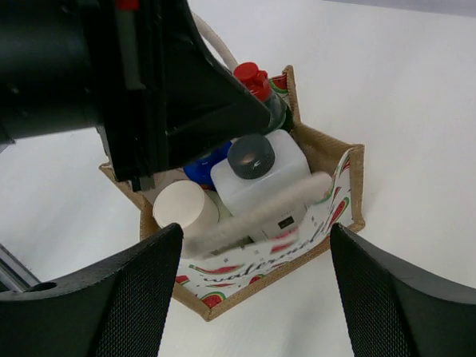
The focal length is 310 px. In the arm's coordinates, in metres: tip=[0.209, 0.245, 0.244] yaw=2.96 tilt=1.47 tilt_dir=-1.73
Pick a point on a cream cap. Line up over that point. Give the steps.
Cream cap: at (185, 206)
Spot straight below the gripper: (310, 321)
Offset right in the picture ≈ -0.080 m
Offset up in the picture ≈ 0.067 m
Picture right, in the arm's axes = (cos(yaw), sin(yaw)) = (cos(2.96), sin(2.96)) = (-0.984, 0.181)
Picture up, in the arm's axes = (-sin(yaw), cos(yaw)) = (-0.181, -0.984)
Move = offset right * picture right + offset up * picture up = -0.080 * (-0.984, 0.181) + 0.067 * (-0.181, -0.984) = (0.067, -0.080) m
Goal = tip + move = (0.209, 0.245) + (0.067, -0.080) = (0.276, 0.165) m
Length of the move = sqrt(0.067^2 + (-0.080)^2) = 0.104 m
Already lined up (within 0.02 m)? 0.104 >= 0.02, so no
